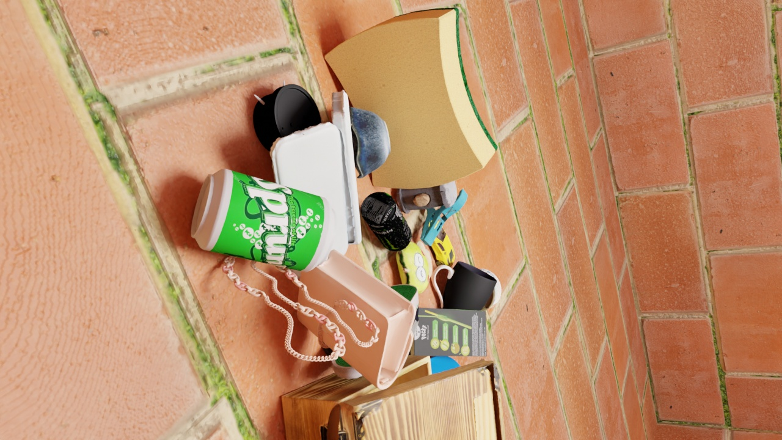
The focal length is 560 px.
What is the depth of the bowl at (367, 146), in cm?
82.4
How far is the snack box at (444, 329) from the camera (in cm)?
98.1
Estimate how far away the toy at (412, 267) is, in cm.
96.7
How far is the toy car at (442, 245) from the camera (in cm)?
106.5
